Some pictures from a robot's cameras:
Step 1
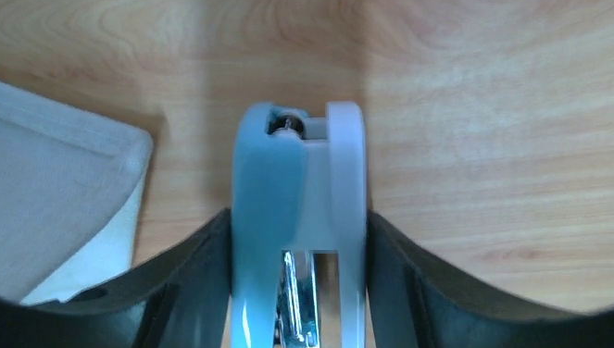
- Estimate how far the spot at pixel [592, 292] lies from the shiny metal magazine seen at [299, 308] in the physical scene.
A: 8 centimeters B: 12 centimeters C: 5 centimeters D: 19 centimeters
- B
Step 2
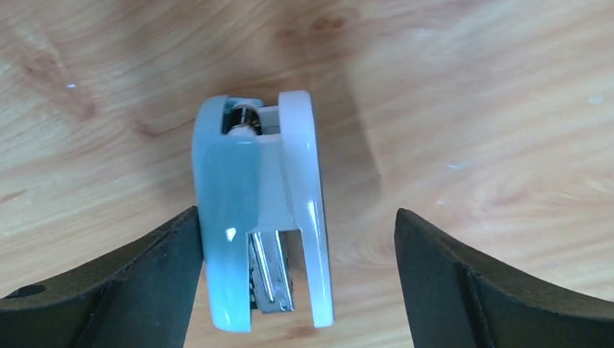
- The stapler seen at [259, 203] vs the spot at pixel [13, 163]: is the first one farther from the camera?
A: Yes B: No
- B
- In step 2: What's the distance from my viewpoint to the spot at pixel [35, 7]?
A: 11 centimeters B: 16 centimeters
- A
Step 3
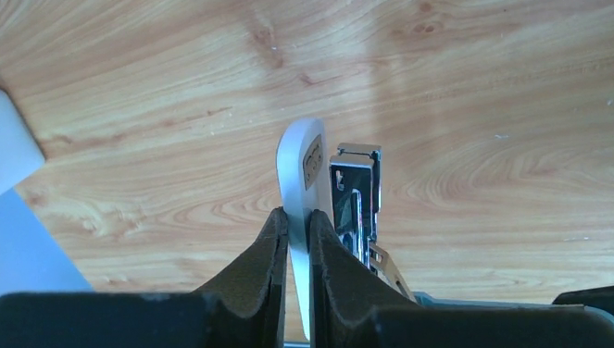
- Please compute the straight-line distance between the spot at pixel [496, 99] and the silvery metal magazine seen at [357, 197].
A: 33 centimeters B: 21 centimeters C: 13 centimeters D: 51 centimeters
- C
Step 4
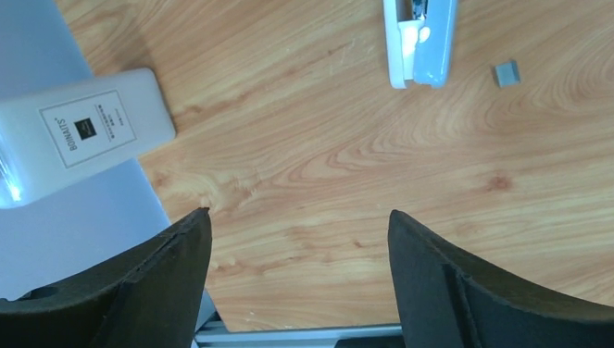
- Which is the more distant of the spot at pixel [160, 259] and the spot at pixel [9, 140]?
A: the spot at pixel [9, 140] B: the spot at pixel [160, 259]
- A
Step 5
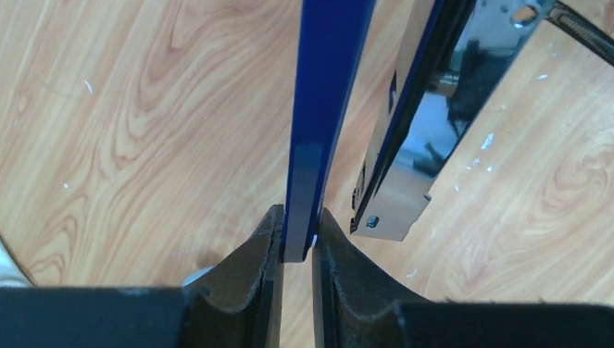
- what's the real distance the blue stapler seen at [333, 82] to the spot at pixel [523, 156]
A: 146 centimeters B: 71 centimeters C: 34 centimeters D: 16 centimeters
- D
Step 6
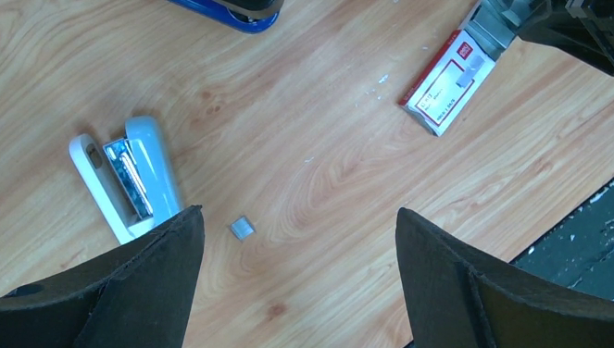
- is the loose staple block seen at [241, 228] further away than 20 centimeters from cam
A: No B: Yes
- B
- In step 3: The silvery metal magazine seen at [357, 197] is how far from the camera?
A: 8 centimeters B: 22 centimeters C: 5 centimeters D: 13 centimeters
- D
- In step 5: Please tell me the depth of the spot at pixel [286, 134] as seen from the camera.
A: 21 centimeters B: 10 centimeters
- A
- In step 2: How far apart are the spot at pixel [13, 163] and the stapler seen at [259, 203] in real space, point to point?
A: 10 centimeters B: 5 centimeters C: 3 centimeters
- A
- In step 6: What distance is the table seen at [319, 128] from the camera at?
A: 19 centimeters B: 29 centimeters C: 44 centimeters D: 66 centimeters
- B
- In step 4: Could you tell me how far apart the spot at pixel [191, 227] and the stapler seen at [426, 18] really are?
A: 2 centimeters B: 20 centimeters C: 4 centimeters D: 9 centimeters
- B
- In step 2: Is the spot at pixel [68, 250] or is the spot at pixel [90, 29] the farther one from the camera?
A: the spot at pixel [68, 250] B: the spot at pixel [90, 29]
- A
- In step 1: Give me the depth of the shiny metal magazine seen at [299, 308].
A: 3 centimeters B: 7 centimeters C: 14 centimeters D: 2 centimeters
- C
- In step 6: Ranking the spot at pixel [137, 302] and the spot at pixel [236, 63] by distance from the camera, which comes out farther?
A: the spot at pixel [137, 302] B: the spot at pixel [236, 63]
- B
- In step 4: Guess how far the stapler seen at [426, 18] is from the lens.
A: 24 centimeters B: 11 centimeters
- A
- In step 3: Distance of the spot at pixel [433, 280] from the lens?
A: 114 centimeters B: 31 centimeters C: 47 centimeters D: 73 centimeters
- B
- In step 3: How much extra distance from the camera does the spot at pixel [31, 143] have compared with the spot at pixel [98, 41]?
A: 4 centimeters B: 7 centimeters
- B
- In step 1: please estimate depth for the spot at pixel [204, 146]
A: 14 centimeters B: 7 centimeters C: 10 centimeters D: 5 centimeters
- A
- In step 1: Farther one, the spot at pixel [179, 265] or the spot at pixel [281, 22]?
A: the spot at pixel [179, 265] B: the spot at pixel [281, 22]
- B
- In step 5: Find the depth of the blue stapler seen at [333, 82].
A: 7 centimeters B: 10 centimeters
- A
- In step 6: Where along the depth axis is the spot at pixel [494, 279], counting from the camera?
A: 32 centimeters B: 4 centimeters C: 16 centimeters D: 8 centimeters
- D
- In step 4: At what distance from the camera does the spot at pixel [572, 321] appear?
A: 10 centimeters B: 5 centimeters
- B
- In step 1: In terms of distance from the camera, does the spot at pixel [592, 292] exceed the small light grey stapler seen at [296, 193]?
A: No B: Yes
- B
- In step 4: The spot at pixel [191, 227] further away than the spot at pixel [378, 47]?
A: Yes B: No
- B
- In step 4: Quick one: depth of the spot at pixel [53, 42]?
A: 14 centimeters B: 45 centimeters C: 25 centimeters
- B
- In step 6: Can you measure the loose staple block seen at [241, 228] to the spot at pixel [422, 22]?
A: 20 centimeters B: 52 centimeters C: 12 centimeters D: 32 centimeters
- A
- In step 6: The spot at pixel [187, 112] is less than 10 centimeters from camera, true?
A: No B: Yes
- A
